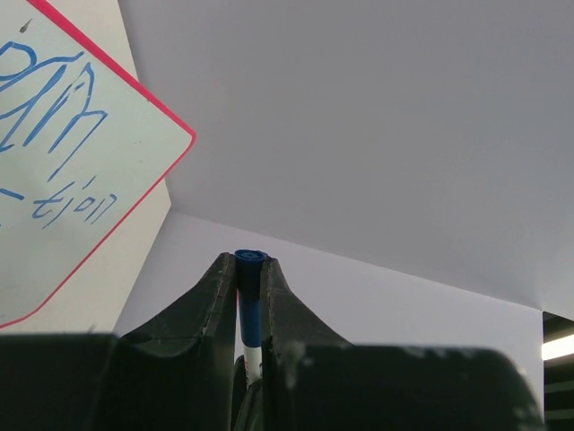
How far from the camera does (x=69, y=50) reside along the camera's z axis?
202mm

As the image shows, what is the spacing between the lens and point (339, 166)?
69.3 cm

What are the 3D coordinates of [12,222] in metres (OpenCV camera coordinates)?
(-0.205, 0.005, 0.275)

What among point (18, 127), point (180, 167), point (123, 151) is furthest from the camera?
point (180, 167)

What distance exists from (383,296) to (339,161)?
0.394 metres

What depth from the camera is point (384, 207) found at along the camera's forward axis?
2.473 ft

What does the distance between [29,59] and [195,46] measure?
0.408m

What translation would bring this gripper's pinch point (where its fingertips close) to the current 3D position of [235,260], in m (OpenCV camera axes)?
(-0.003, -0.003, -0.017)

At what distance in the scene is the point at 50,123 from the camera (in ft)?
0.759

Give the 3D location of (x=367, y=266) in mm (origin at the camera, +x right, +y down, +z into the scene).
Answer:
(193, 123, 954)

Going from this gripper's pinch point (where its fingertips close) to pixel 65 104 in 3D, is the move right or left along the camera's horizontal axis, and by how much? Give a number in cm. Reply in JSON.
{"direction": "left", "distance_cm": 12.1}

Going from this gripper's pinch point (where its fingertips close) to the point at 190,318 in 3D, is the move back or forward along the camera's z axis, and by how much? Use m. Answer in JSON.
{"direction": "back", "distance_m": 0.064}

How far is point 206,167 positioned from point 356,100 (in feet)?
1.160

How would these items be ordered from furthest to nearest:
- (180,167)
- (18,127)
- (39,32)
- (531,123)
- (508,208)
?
(180,167)
(508,208)
(531,123)
(18,127)
(39,32)

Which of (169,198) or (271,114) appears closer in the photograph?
(271,114)

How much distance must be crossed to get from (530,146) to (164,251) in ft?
2.470

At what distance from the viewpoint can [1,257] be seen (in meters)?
0.296

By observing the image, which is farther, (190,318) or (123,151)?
(123,151)

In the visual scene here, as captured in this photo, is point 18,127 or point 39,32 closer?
point 39,32

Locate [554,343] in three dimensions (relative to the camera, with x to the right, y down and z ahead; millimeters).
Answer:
(1551, 743, 2323)

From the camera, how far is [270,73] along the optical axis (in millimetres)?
566

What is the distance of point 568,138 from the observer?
531mm

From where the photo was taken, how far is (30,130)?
0.727ft

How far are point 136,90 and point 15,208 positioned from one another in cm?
12.2

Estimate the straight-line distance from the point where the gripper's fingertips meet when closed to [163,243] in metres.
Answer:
0.836

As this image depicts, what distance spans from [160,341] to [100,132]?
0.255 m

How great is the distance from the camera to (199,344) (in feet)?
0.218
